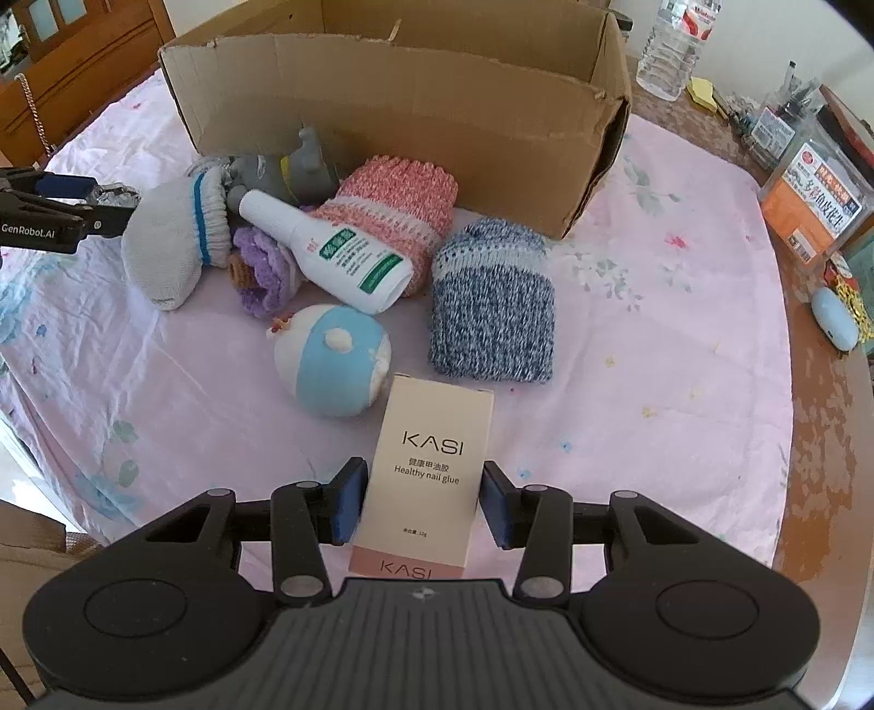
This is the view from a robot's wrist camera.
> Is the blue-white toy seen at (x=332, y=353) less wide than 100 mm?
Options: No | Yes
Yes
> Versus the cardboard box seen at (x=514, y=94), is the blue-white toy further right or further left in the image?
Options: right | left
left
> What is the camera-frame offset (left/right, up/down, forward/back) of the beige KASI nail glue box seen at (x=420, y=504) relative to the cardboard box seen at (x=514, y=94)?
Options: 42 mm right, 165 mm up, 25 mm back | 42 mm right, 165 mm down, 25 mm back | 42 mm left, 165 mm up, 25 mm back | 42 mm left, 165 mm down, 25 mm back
42 mm left, 165 mm down, 25 mm back
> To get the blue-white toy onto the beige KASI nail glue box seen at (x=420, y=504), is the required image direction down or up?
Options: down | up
down
